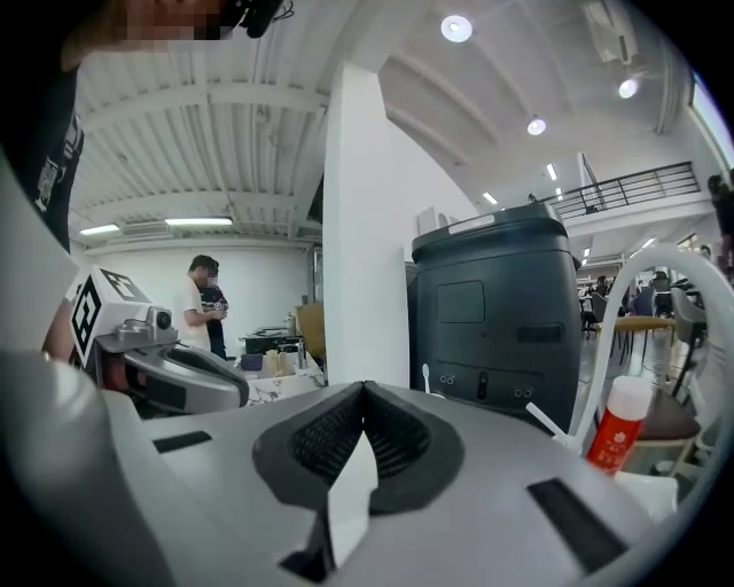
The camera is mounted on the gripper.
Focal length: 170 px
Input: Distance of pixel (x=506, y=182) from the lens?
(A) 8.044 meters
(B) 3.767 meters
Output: B
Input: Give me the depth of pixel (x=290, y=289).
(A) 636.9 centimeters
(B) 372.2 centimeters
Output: B
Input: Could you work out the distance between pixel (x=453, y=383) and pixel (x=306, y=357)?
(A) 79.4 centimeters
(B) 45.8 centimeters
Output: A
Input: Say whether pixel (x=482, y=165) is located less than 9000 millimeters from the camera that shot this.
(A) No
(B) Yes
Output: B
